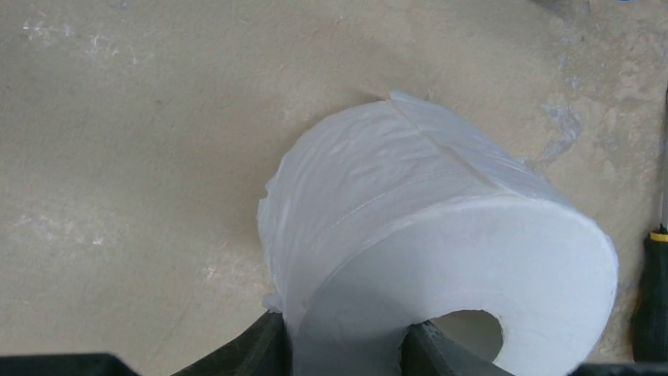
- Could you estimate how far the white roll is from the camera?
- 105 mm
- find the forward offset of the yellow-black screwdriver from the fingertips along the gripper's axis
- 64 mm
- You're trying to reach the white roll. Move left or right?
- Right
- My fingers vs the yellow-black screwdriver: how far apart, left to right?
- Right by 200 mm
